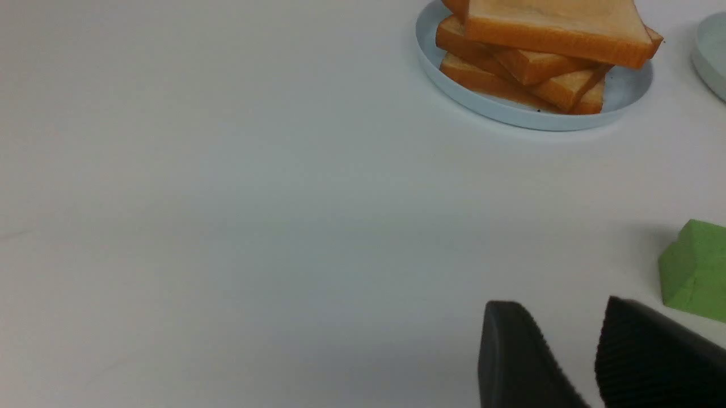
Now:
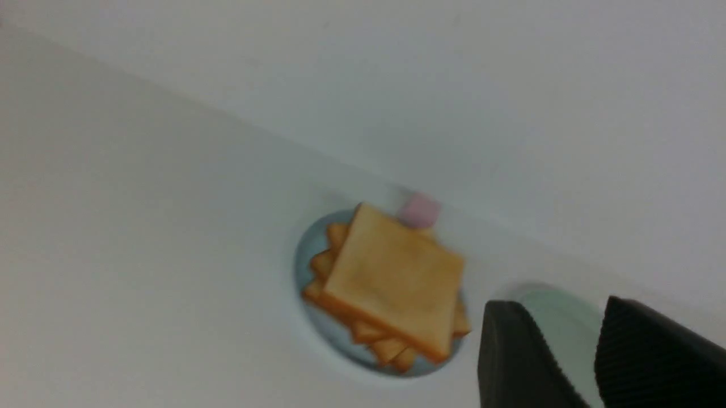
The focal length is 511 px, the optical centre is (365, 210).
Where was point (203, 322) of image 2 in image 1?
[342, 96]
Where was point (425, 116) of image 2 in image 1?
out of view
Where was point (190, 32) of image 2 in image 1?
out of view
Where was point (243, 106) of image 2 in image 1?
out of view
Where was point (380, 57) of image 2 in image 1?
out of view
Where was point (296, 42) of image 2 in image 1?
out of view
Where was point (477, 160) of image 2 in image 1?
out of view
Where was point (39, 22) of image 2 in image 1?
out of view
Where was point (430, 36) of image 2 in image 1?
out of view
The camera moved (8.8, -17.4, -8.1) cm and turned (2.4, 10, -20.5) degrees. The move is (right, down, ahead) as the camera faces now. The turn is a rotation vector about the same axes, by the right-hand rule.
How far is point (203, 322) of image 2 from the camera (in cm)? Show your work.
Match in image 1: (342, 96)
Lens distortion: small
Without the rotation = (342, 96) rotated by (-2.4, -10, 20.5) degrees = (292, 99)
Disparity in y = 99 - 322 = -223 px
Pixels from centre = 99 - 210 = -111 px
Depth = (focal length * move down - pixels from centre * move ahead) / disparity = (511 * (-17.4) - (-111) * (-8.1)) / (-223) = (-8891.4 - 899.1) / (-223) = -9790.5 / (-223) = 43.9 cm
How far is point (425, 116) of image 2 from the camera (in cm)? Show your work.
Match in image 1: out of view, so can't triangulate
Depth: about 56.0 cm
